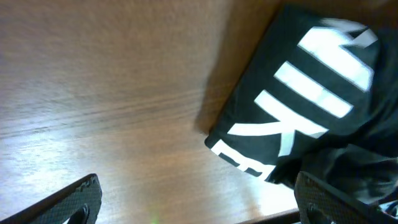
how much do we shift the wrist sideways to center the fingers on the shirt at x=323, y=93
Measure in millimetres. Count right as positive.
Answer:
106
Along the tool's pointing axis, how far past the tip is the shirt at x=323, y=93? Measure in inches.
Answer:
3.5
